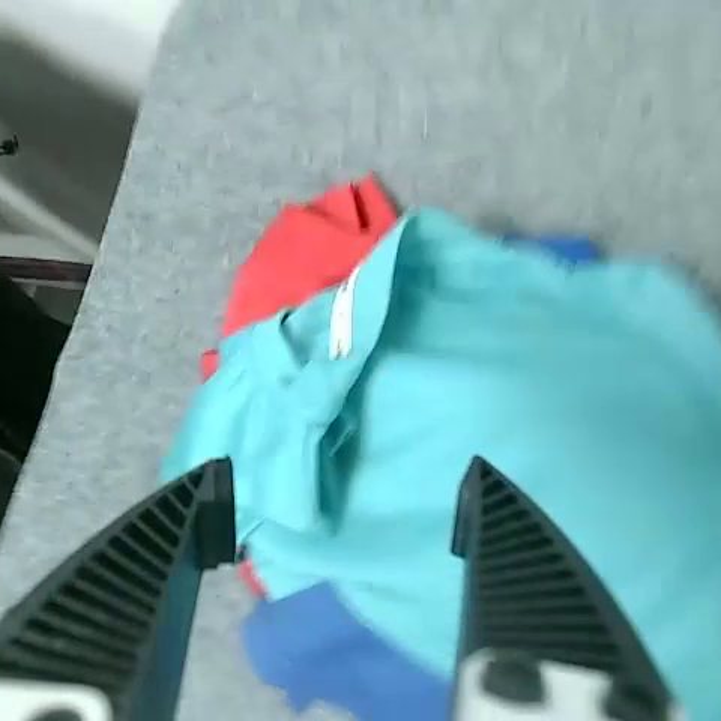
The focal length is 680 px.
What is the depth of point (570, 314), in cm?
27.8
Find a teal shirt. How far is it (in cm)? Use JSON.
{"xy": [547, 407], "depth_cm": 22.8}
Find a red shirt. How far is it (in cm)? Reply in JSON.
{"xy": [301, 256], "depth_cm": 36.1}
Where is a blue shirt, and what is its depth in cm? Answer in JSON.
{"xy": [307, 654], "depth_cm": 28.6}
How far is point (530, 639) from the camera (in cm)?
8.4
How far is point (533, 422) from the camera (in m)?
0.23
